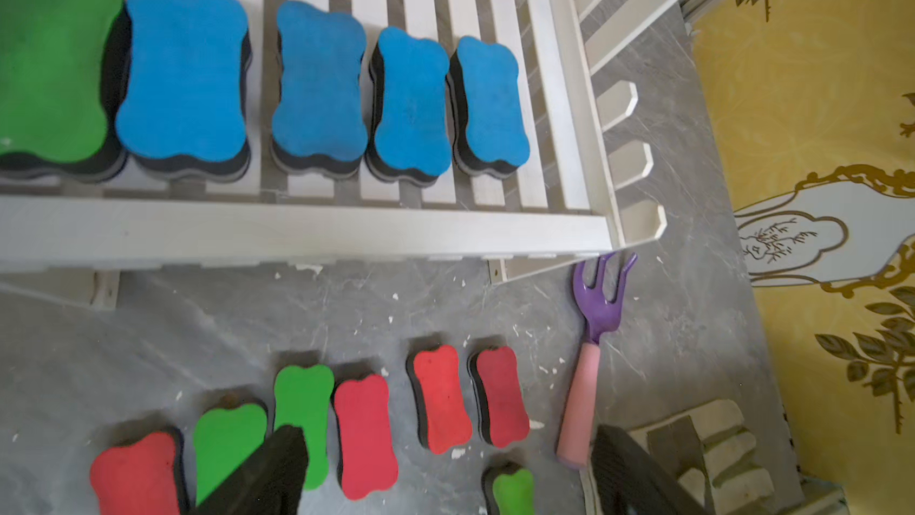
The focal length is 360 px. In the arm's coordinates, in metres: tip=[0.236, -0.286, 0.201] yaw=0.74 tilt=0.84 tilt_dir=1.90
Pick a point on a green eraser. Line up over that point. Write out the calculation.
Green eraser: at (27, 61)
Going straight down, the gripper lands at: (339, 390)
Offset right in the picture: about -0.127 m
Offset up in the picture: about 0.108 m
Picture right, in the arm's axes = (cos(yaw), sin(yaw)) = (cos(0.74), sin(0.74)) = (0.738, 0.674)
Picture up, in the arm's axes = (-sin(yaw), cos(yaw)) = (-0.674, 0.738)
Move = offset right * picture right + offset up * picture up = -0.127 * (0.738, 0.674) + 0.108 * (-0.674, 0.738) = (-0.167, -0.006) m
Target = tip + move = (0.236, -0.286) + (-0.167, -0.006) = (0.069, -0.292) m
Distance to move = sqrt((-0.167)^2 + (-0.006)^2) = 0.167 m
Lined up before the move (within 0.02 m)? 0.167 >= 0.02, so no
